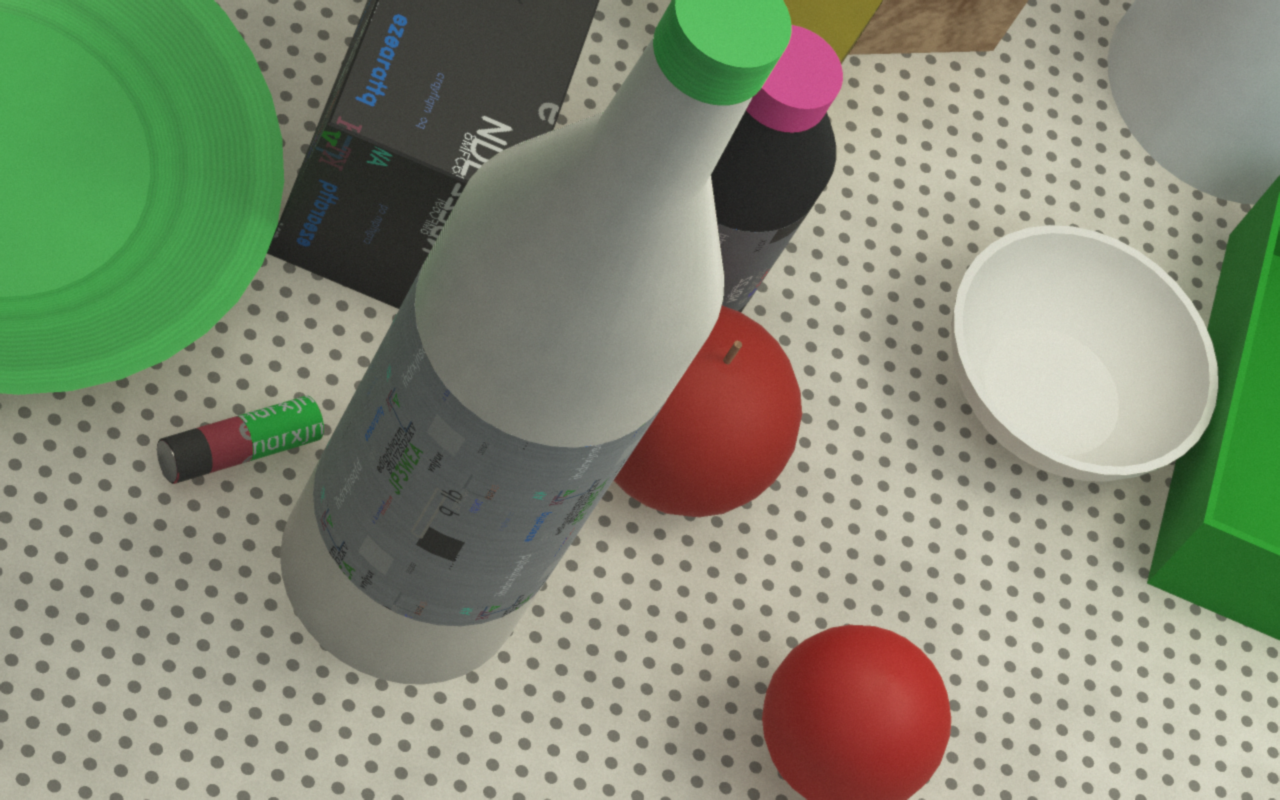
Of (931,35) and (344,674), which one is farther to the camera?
(931,35)

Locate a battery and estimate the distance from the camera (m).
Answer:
[240, 439], 1.231 m

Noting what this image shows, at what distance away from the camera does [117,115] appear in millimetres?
1286

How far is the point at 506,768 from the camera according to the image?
4.008 ft

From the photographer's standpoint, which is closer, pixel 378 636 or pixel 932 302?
pixel 378 636

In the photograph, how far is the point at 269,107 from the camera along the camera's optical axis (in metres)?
1.292

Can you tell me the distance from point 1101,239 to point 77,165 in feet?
1.103

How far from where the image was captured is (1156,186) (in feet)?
4.636

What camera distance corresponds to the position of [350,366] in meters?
1.273

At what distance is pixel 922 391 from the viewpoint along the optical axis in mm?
1338

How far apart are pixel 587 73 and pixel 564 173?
312 mm

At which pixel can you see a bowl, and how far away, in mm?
(1082, 354), 1362 mm

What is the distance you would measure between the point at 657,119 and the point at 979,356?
0.351 m

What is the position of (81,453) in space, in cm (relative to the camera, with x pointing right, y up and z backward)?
(-16.7, -1.6, -122.8)

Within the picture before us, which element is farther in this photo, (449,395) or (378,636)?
(378,636)

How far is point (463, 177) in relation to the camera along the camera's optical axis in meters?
1.226

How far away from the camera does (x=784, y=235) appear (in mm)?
1266

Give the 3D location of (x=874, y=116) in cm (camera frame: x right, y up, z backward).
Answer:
(7.9, 9.6, -138.8)

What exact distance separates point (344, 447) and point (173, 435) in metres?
0.080
